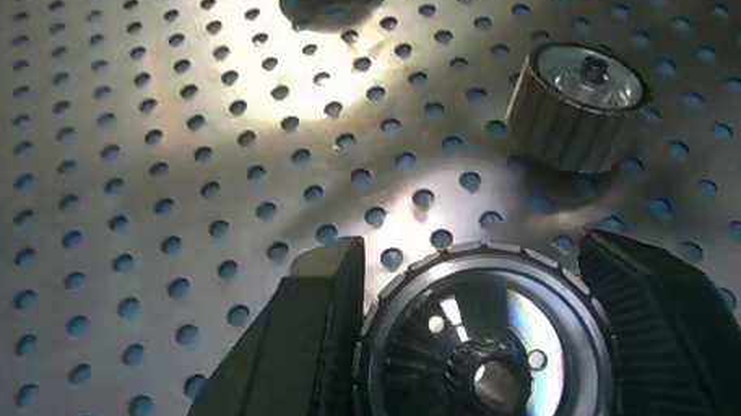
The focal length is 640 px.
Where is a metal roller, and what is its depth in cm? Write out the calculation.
Position in the image: (577, 99)
Edges: (550, 164), (600, 49)
Size in pixels = √((600 − 550)² + (164 − 49)²) = 125 px
Physical size ≈ 3.5 cm
Distance from the camera = focal length × physical size ÷ size in pixels = 640 × 3.5 ÷ 125 = 17.9 cm
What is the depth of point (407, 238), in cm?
18.1
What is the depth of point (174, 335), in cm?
17.2
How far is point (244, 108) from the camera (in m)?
0.217
